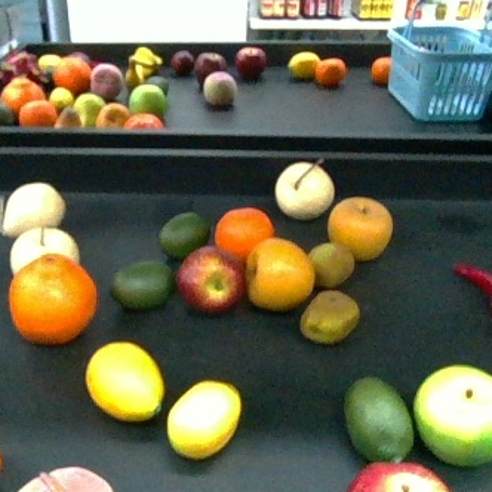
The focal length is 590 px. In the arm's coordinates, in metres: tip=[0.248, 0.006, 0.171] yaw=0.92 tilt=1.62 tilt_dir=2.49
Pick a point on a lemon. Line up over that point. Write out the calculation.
Lemon: at (206, 418)
Spot straight below the gripper: below the picture
Error right in the picture ≈ -0.006 m
Error up in the picture ≈ 0.313 m
Picture right, in the arm's axes = (cos(yaw), sin(yaw)) = (cos(0.92), sin(0.92)) = (0.606, 0.796)
Picture up, in the arm's axes = (-sin(yaw), cos(yaw)) = (-0.796, 0.606)
Move = error right · picture right + error up · picture up = -0.006 · (0.606, 0.796) + 0.313 · (-0.796, 0.606) = (-0.253, 0.185) m
Goal = tip + move = (0.248, 0.006) + (-0.253, 0.185) = (-0.005, 0.191) m
Distance to move = √((-0.253)² + 0.185²) = 0.313 m
Already lined up (within 0.02 m)? 0.313 ≥ 0.02, so no
